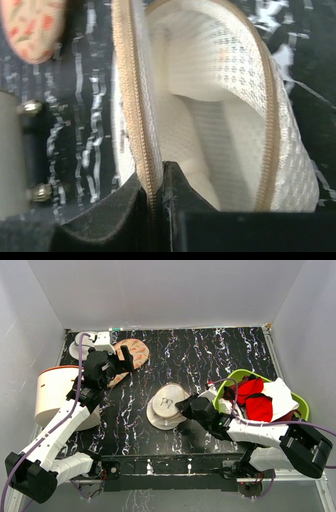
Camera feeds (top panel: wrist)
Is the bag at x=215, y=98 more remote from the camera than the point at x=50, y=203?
No.
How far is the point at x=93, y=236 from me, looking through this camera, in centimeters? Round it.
6
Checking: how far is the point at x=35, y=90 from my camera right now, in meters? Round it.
0.50
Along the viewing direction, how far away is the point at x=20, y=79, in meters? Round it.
0.55
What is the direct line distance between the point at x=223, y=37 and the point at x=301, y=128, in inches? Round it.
3
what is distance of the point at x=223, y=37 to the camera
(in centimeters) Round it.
18
